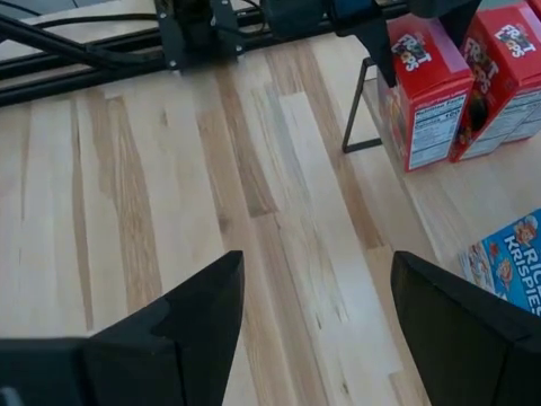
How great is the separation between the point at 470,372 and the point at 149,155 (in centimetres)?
54.0

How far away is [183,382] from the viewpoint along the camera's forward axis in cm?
6.1

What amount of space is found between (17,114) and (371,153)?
55.7 centimetres

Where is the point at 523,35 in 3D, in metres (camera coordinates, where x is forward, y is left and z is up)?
(0.260, -0.187, 0.124)

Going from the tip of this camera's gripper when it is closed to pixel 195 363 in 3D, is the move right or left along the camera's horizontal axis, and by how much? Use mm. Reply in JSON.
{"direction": "left", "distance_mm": 29}

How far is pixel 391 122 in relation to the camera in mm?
326

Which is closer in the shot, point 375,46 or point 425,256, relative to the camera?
point 375,46

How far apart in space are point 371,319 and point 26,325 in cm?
43.2

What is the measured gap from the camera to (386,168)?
52.3 cm

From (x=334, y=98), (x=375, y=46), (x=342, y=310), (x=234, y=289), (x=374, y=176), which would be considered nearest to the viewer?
(x=234, y=289)

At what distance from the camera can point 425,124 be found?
268 millimetres

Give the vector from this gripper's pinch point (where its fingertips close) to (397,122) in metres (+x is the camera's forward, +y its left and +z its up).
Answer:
(0.192, -0.091, 0.086)

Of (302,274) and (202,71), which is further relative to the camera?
(202,71)

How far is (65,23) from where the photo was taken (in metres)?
0.646

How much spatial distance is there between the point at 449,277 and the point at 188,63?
582 mm

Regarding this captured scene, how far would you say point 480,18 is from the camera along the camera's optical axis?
26.9cm

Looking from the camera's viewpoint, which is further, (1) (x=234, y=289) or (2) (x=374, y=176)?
(2) (x=374, y=176)

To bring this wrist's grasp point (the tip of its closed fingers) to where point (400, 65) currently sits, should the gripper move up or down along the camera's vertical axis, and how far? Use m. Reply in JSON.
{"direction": "up", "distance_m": 0.114}

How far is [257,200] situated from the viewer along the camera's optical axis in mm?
514

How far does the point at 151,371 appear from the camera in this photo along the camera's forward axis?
0.165 feet

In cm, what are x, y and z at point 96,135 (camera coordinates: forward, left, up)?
(56.7, 26.6, 10.3)

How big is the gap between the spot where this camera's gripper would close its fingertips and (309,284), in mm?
369

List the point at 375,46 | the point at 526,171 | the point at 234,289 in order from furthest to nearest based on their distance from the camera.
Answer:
the point at 526,171, the point at 375,46, the point at 234,289

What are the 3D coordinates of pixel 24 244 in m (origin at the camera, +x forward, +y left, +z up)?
(0.507, 0.335, -0.056)

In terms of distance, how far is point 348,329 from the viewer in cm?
44.3

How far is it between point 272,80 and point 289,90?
0.111 feet

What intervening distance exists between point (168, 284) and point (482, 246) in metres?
0.365
